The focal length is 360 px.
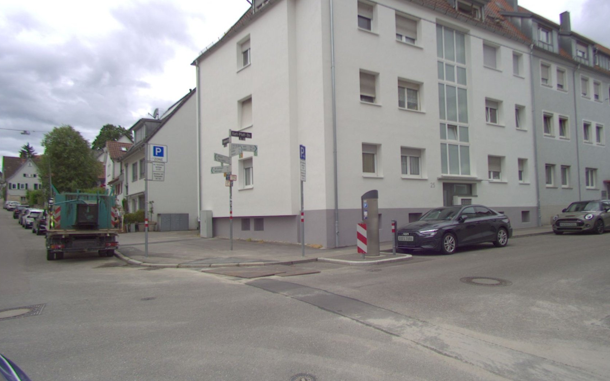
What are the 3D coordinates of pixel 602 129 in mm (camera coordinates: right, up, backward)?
(19827, 3943, -24272)

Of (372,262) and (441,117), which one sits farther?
(441,117)

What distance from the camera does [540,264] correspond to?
327 inches

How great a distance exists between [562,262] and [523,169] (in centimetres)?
1259

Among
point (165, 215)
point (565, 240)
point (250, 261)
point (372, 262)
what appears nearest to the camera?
point (372, 262)

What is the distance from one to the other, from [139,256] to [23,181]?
83982 mm

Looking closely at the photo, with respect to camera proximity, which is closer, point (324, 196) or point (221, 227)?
point (324, 196)

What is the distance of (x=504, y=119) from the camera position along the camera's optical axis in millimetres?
18468

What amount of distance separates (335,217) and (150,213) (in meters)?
18.1

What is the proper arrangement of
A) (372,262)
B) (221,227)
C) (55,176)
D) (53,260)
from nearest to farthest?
(372,262), (53,260), (221,227), (55,176)

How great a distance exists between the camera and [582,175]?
22480 mm

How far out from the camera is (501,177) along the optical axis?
1825cm

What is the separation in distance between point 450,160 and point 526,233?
4555 mm

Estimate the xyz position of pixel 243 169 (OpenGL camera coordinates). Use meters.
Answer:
(-2.88, 0.96, -16.97)

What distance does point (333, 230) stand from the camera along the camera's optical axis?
12.6 metres

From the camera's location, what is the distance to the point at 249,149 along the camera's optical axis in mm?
13252

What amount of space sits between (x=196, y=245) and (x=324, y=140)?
790 cm

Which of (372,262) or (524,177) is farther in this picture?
(524,177)

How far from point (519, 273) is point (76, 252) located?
12.6 meters

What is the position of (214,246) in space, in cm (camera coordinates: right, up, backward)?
(-404, -241, -1603)

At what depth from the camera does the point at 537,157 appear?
20.1 metres

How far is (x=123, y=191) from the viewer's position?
32.0 meters

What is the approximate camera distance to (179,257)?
1256cm
